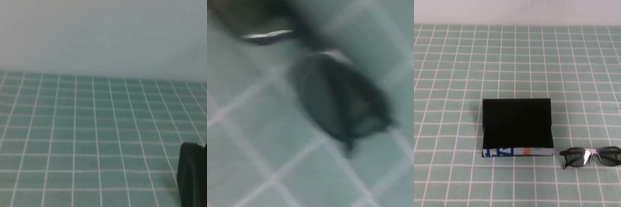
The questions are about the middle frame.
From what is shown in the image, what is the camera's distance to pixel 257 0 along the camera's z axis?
0.986 feet

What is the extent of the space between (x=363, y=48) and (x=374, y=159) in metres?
0.074

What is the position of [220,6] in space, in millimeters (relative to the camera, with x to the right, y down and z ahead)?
(-53, -57, 297)

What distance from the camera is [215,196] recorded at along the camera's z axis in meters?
0.295

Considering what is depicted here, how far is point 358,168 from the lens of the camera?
1.026 ft

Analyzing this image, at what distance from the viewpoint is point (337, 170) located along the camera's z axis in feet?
1.017

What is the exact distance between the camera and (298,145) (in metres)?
0.305

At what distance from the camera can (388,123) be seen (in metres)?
0.312

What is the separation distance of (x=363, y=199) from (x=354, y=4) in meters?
0.128

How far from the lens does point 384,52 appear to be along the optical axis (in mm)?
318

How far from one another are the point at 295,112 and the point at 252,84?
0.104ft

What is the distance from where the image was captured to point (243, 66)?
299mm

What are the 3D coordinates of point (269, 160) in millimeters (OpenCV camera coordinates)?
(-25, 35, 301)

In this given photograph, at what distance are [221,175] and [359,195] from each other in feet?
0.287

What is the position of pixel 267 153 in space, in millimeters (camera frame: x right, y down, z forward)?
(-26, 31, 301)

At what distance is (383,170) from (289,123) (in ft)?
0.230

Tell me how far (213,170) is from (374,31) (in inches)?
5.28

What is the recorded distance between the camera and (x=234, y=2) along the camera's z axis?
0.979 ft
